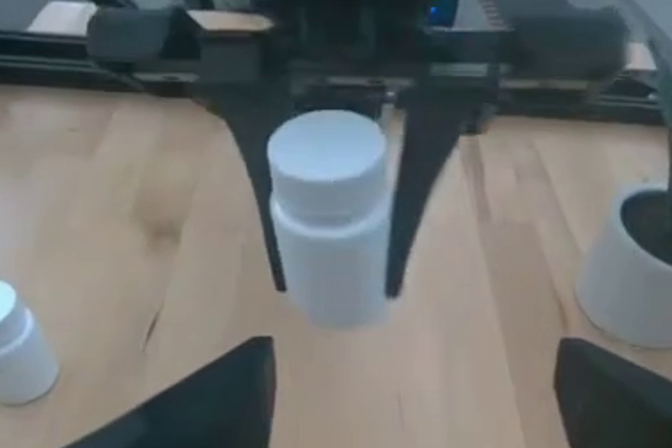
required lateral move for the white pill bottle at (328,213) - Left
